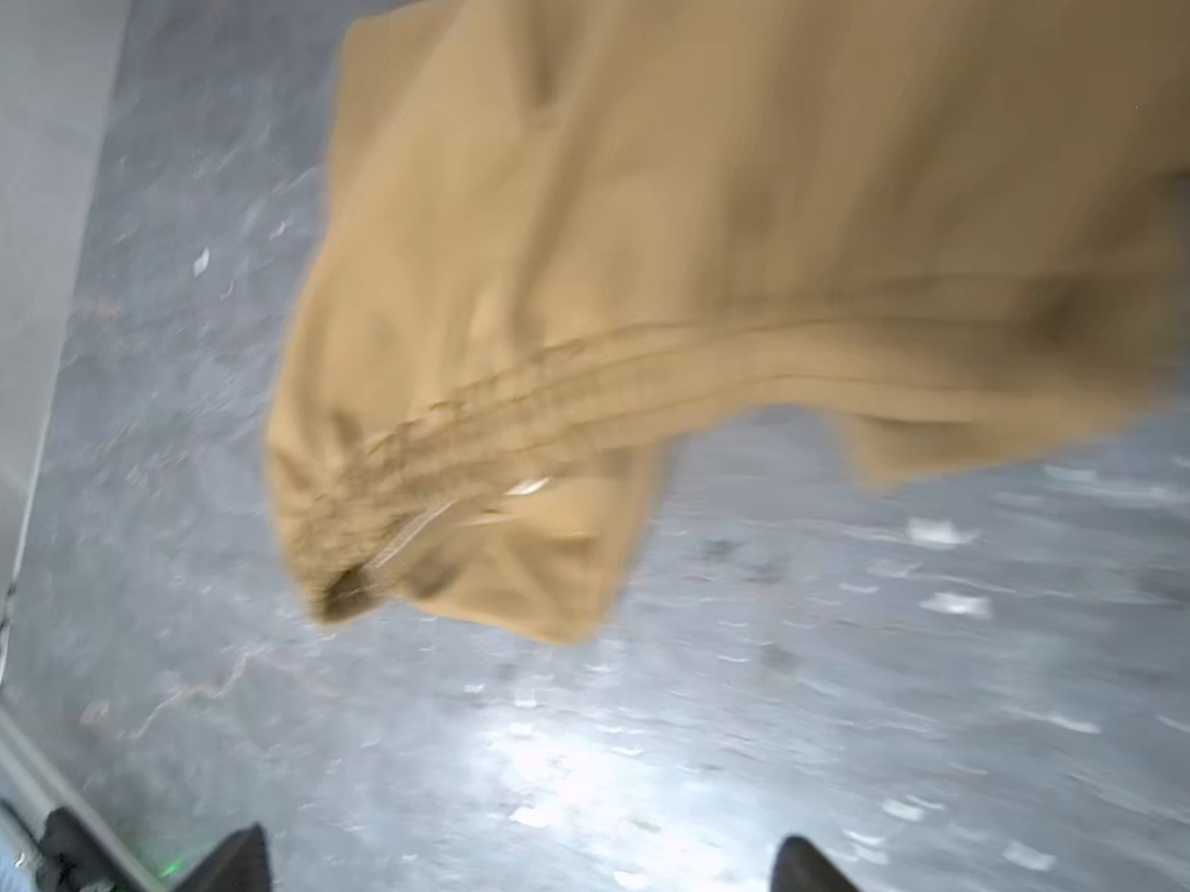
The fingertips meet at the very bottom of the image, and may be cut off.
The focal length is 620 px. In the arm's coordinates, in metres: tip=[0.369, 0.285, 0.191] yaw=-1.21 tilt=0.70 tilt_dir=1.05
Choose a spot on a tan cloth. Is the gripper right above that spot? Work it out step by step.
Tan cloth: at (702, 188)
Spot straight below the gripper: (725, 660)
Gap right in the picture ≈ 0.009 m, ignoring height (the point only appears left of the landing spot because of the viewpoint)
Gap up in the picture ≈ 0.147 m
Picture right, in the arm's axes = (cos(yaw), sin(yaw)) = (cos(-1.21), sin(-1.21)) = (0.353, -0.936)
Picture up, in the arm's axes = (-sin(yaw), cos(yaw)) = (0.936, 0.353)
Move = gap right * picture right + gap up * picture up = 0.009 * (0.353, -0.936) + 0.147 * (0.936, 0.353) = (0.141, 0.043) m
Goal = tip + move = (0.369, 0.285) + (0.141, 0.043) = (0.510, 0.328) m
Distance to move = sqrt(0.141^2 + 0.043^2) = 0.147 m
Lined up (within 0.02 m)? 0.147 >= 0.02, so no
